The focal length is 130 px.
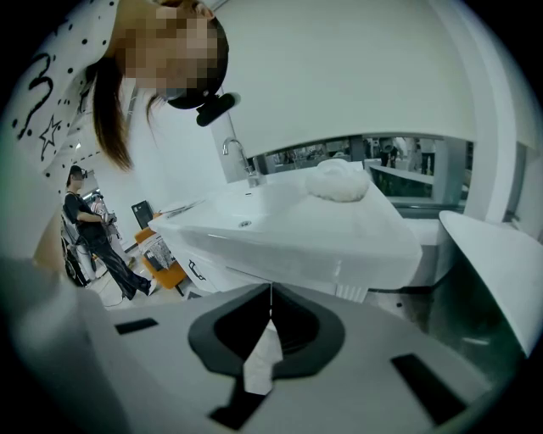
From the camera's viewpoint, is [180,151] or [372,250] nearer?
[372,250]

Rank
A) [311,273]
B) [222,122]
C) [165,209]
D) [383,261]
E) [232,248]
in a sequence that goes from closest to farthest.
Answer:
[383,261] < [311,273] < [232,248] < [165,209] < [222,122]

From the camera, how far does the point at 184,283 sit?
1009 mm

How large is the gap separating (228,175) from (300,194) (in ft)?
1.97

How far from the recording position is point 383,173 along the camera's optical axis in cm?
102.7

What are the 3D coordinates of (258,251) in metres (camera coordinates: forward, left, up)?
(0.160, 0.019, -0.043)

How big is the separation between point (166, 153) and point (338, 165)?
156.9 cm

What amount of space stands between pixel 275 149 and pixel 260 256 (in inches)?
29.91

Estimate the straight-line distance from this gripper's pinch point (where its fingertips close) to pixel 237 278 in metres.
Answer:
0.30

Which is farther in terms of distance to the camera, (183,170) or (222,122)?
(183,170)

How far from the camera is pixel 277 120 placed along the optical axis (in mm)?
647

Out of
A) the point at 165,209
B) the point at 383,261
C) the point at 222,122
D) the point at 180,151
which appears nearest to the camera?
the point at 383,261

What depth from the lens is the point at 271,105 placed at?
61.1cm

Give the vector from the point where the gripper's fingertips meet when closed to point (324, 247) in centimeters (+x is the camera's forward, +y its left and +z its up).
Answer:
(0.7, -5.5, 2.5)

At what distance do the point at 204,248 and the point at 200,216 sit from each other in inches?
20.25

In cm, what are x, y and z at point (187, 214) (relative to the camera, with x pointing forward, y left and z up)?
(65.3, 49.6, 1.9)

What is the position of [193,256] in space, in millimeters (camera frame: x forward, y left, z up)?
(461, 324, -156)

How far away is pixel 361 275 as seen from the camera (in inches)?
4.02

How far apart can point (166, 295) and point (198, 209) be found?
1139 millimetres

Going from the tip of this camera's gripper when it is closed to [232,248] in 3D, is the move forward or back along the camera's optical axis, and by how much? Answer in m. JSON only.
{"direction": "forward", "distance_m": 0.082}

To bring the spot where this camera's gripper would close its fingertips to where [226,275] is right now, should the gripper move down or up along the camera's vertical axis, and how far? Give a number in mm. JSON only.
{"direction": "down", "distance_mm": 133}

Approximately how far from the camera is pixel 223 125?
0.74 meters

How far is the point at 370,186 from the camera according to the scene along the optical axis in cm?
25.9

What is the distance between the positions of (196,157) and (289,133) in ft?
2.34

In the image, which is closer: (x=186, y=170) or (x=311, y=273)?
(x=311, y=273)

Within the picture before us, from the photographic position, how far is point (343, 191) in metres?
0.26

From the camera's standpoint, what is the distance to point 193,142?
787 mm
